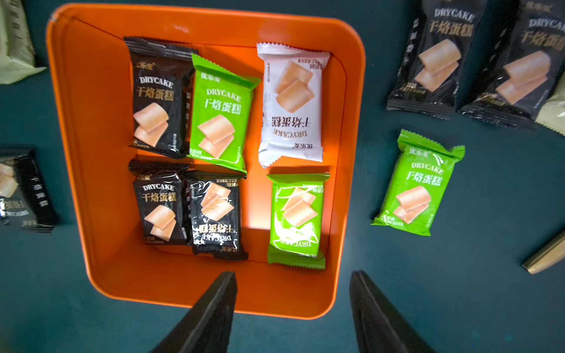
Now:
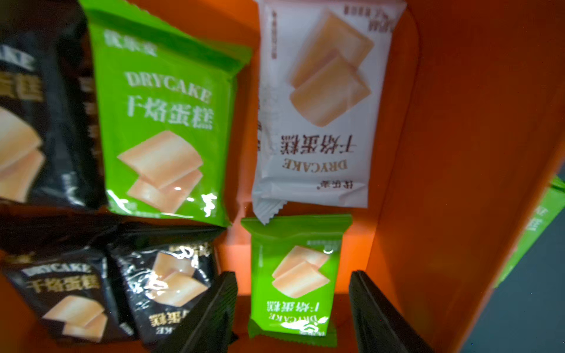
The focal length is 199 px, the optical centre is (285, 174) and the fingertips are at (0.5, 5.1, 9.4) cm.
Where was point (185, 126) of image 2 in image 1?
[228, 112]
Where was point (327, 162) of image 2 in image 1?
[296, 131]
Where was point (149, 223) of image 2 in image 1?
[203, 170]
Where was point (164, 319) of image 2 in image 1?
[207, 228]
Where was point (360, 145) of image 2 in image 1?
[312, 123]
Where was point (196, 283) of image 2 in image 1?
[228, 204]
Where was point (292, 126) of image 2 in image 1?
[277, 112]
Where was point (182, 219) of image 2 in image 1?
[222, 166]
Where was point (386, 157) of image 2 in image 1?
[335, 135]
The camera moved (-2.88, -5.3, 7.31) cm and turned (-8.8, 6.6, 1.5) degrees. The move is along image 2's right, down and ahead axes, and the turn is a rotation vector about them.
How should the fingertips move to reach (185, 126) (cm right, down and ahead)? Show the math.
In image 1: (228, 112)
Lens distortion: small, but non-square pixels can throw off triangulation
Depth by eye ≈ 7.6 cm
Right of the camera = (x - centre x) × depth / focal length = (185 - 285) × 7.6 / 199 = -3.8 cm
Down from the camera = (y - centre y) × depth / focal length = (126 - 174) × 7.6 / 199 = -1.8 cm
Offset = (right, down, depth) - fingertips = (-3.8, -1.8, 7.6) - (0.5, 5.1, 9.4) = (-4.3, -6.9, -1.8) cm
Would closing now pinch that exact spot? no
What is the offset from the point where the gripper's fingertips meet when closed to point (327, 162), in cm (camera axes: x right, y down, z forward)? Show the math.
In image 1: (296, 131)
Lens distortion: small, but non-square pixels can throw off triangulation
Depth by eye ≈ 8.4 cm
Right of the camera = (x - centre x) × depth / focal length = (327 - 285) × 8.4 / 199 = 1.8 cm
Down from the camera = (y - centre y) × depth / focal length = (162 - 174) × 8.4 / 199 = -0.5 cm
Offset = (right, down, depth) - fingertips = (1.8, -0.5, 8.4) - (0.5, 5.1, 9.4) = (1.3, -5.6, -1.0) cm
Would closing now pinch that exact spot? no
